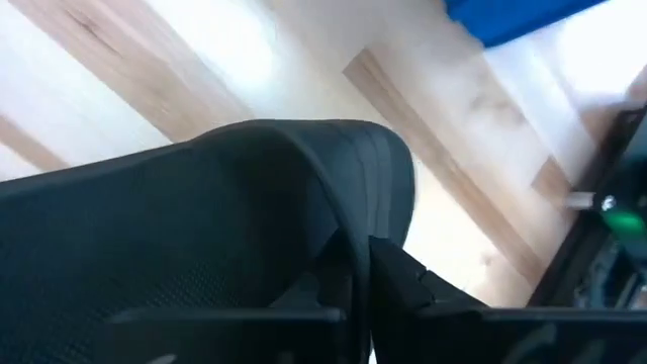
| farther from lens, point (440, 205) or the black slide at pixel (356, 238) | point (440, 205) |
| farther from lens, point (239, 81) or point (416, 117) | point (416, 117) |
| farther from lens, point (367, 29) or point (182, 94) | point (367, 29) |
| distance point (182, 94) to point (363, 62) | 0.100 m |
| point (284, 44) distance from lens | 0.174 m |
